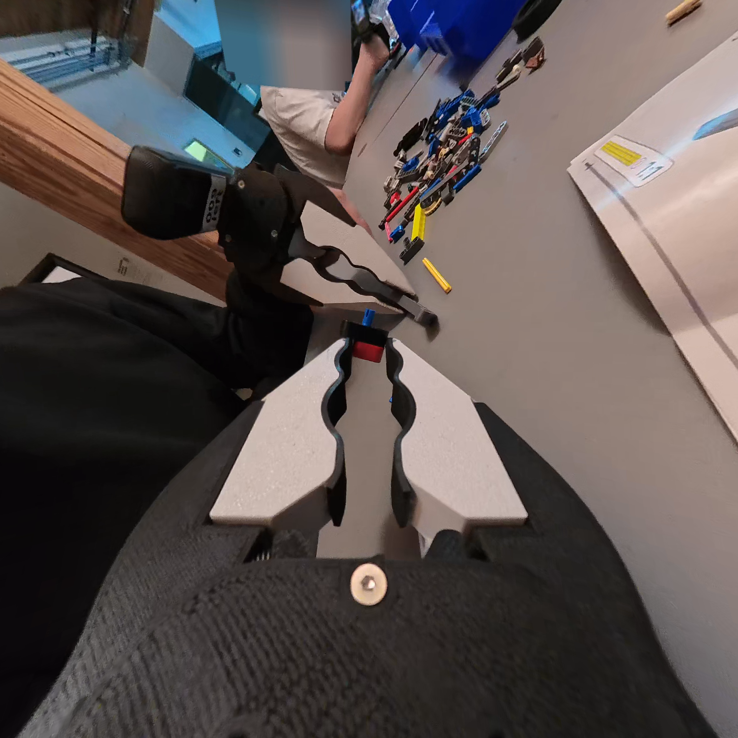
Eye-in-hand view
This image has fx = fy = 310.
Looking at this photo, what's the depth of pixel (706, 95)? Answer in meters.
0.109 m from the camera.
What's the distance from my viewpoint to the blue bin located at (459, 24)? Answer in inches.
12.7 in from the camera.
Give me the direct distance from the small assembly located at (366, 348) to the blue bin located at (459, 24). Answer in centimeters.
I'd say 40.3 cm.
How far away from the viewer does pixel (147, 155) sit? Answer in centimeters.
It's 15.6 cm away.
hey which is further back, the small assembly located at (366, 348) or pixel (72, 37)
Pixel (72, 37) is further.
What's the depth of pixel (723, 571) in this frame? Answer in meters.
It's 0.072 m away.
